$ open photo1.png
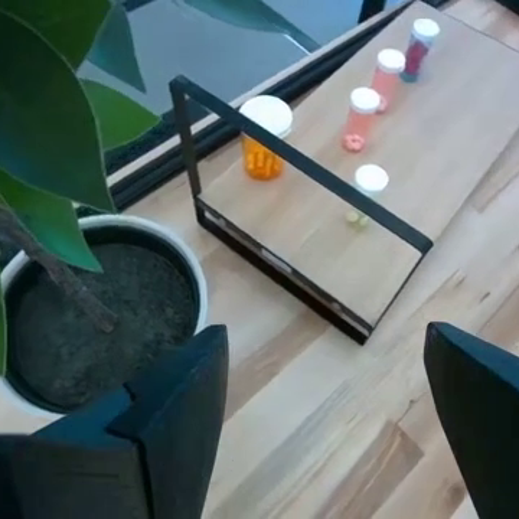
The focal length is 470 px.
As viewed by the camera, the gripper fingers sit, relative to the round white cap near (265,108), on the right.
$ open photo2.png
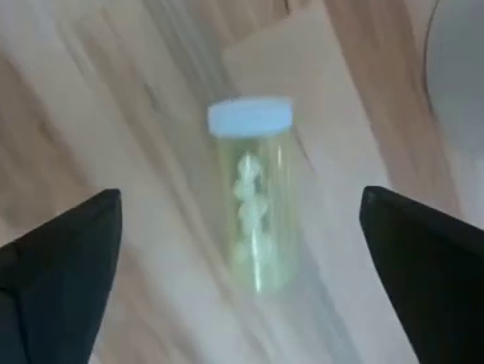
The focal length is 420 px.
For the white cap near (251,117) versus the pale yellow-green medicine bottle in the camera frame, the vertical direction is up.
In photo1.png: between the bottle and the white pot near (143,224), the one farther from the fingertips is the bottle.
